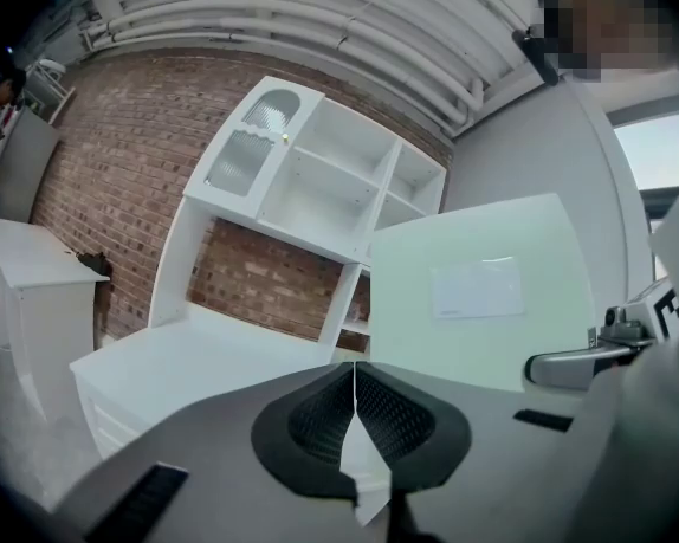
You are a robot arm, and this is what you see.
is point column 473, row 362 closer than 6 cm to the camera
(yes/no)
No.
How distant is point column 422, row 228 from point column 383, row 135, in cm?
82.5
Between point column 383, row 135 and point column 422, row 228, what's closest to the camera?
point column 422, row 228
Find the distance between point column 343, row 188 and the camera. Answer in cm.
79.8
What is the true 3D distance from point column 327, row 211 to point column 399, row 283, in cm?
77.5
